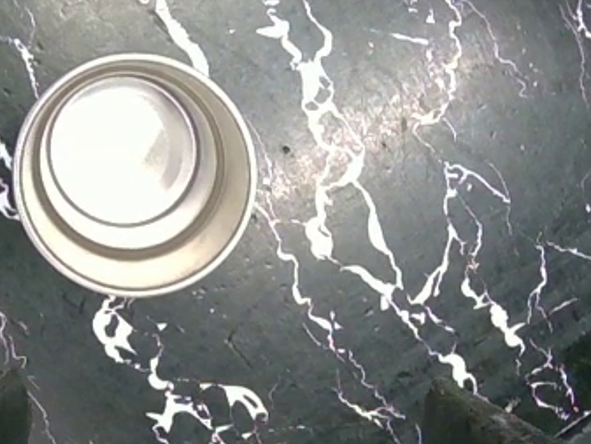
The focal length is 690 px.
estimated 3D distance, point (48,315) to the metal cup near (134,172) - 8 cm
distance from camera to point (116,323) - 31 cm
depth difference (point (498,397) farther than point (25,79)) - 10 cm
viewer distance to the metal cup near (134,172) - 29 cm
